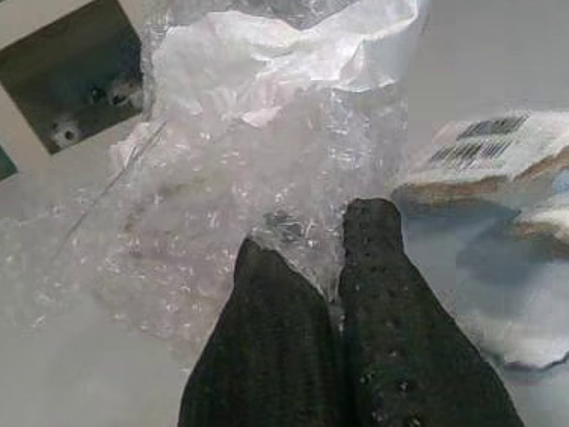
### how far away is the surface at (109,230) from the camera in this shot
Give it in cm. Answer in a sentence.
The z-distance from the camera to the surface at (109,230) is 12.9 cm.

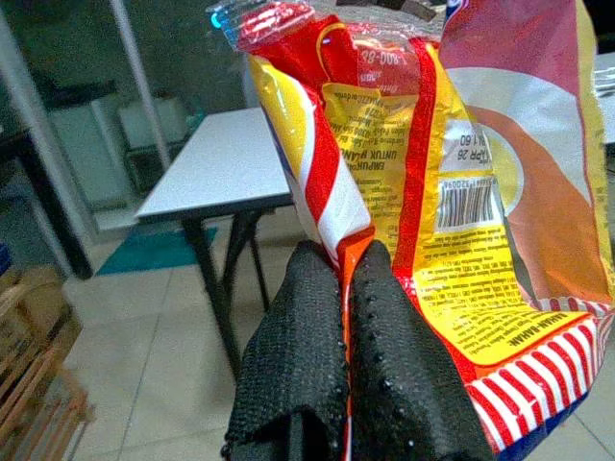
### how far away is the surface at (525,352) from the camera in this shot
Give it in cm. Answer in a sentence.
The z-distance from the camera to the surface at (525,352) is 10.4 cm.

